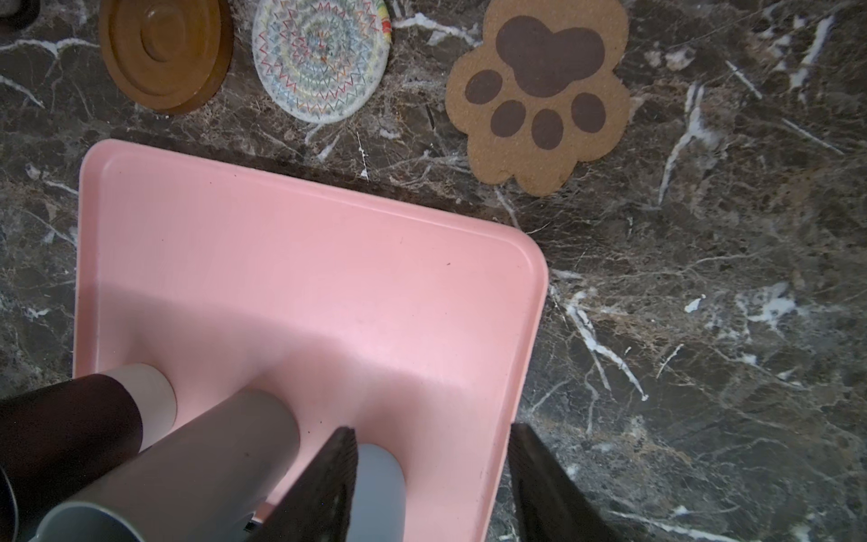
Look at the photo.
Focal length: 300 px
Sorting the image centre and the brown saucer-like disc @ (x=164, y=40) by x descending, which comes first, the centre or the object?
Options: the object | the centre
the centre
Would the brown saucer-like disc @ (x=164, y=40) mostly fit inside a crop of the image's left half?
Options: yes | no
yes
